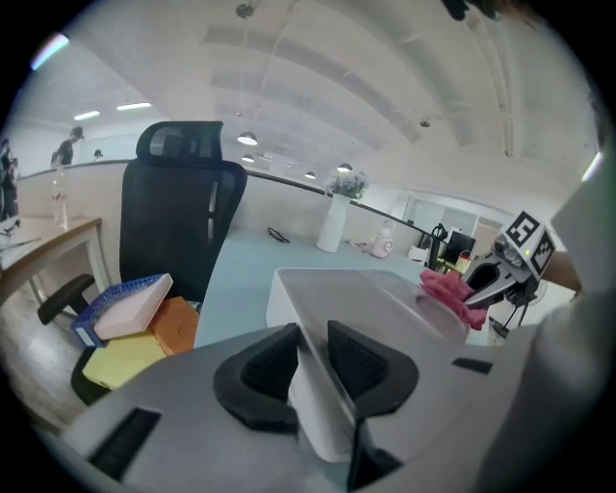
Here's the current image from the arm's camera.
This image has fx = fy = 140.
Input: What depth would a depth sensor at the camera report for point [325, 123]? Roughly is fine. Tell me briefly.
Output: The distance from the camera to point [325, 123] is 3169 millimeters.
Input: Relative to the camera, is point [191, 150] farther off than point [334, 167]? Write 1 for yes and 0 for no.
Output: 0
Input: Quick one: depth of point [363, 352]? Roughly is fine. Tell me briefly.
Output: By my estimate, point [363, 352] is 64 millimeters from the camera.
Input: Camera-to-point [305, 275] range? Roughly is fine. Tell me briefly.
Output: The distance from the camera to point [305, 275] is 171 millimeters.
